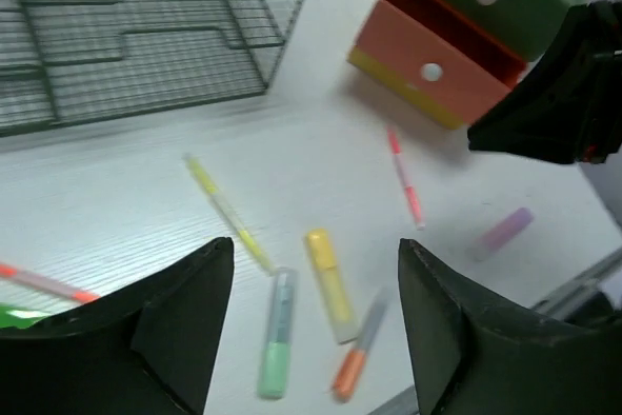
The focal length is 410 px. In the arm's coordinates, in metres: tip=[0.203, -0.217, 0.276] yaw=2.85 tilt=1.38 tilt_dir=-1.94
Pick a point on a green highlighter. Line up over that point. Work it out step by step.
Green highlighter: at (275, 371)
Spot straight below the gripper: (206, 346)
Error right in the picture ≈ 0.061 m
Error up in the picture ≈ -0.019 m
Picture right, in the arm's axes = (cos(yaw), sin(yaw)) = (cos(2.85), sin(2.85)) = (-0.958, 0.287)
Picture up, in the arm's axes = (-sin(yaw), cos(yaw)) = (-0.287, -0.958)
Move = error right * picture right + error up * picture up = 0.061 * (-0.958, 0.287) + (-0.019) * (-0.287, -0.958) = (-0.053, 0.036) m
New position = tip + move = (0.203, -0.217) + (-0.053, 0.036) = (0.150, -0.181) m
Distance to move = sqrt((-0.053)^2 + 0.036^2) = 0.064 m
Lined up before the move (within 0.02 m)? 0.064 >= 0.02, so no
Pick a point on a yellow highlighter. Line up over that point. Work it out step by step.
Yellow highlighter: at (342, 317)
Spot straight below the gripper: (206, 346)
Error right in the picture ≈ 0.127 m
Error up in the picture ≈ 0.034 m
Picture right, in the arm's axes = (cos(yaw), sin(yaw)) = (cos(2.85), sin(2.85)) = (-0.958, 0.287)
Picture up, in the arm's axes = (-sin(yaw), cos(yaw)) = (-0.287, -0.958)
Move = error right * picture right + error up * picture up = 0.127 * (-0.958, 0.287) + 0.034 * (-0.287, -0.958) = (-0.131, 0.004) m
New position = tip + move = (0.203, -0.217) + (-0.131, 0.004) = (0.072, -0.213) m
Distance to move = sqrt((-0.131)^2 + 0.004^2) = 0.131 m
Lined up before the move (within 0.02 m)? 0.131 >= 0.02, so no
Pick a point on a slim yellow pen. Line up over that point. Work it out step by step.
Slim yellow pen: at (195, 168)
Spot straight below the gripper: (206, 346)
Error right in the picture ≈ -0.037 m
Error up in the picture ≈ 0.175 m
Picture right, in the arm's axes = (cos(yaw), sin(yaw)) = (cos(2.85), sin(2.85)) = (-0.958, 0.287)
Picture up, in the arm's axes = (-sin(yaw), cos(yaw)) = (-0.287, -0.958)
Move = error right * picture right + error up * picture up = -0.037 * (-0.958, 0.287) + 0.175 * (-0.287, -0.958) = (-0.015, -0.178) m
New position = tip + move = (0.203, -0.217) + (-0.015, -0.178) = (0.188, -0.395) m
Distance to move = sqrt((-0.015)^2 + (-0.178)^2) = 0.179 m
Lined up before the move (within 0.02 m)? 0.179 >= 0.02, so no
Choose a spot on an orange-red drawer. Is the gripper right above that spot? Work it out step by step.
Orange-red drawer: at (413, 33)
Spot straight below the gripper: (206, 346)
Error right in the picture ≈ 0.149 m
Error up in the picture ≈ 0.307 m
Picture right, in the arm's axes = (cos(yaw), sin(yaw)) = (cos(2.85), sin(2.85)) = (-0.958, 0.287)
Picture up, in the arm's axes = (-sin(yaw), cos(yaw)) = (-0.287, -0.958)
Move = error right * picture right + error up * picture up = 0.149 * (-0.958, 0.287) + 0.307 * (-0.287, -0.958) = (-0.231, -0.251) m
New position = tip + move = (0.203, -0.217) + (-0.231, -0.251) = (-0.028, -0.468) m
Distance to move = sqrt((-0.231)^2 + (-0.251)^2) = 0.341 m
Lined up (within 0.02 m)? 0.341 >= 0.02, so no
